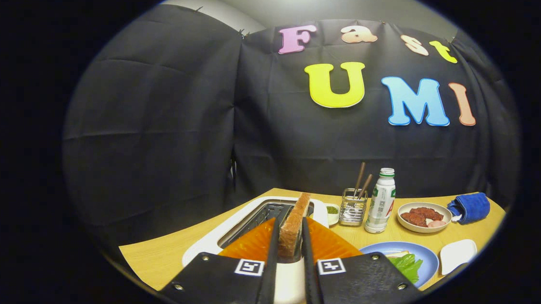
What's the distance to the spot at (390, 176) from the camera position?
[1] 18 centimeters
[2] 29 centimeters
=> 2
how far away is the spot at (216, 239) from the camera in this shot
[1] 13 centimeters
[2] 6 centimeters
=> 1
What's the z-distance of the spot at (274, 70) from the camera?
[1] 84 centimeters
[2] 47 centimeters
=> 1
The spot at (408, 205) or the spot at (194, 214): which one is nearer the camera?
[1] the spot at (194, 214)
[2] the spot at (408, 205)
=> 2
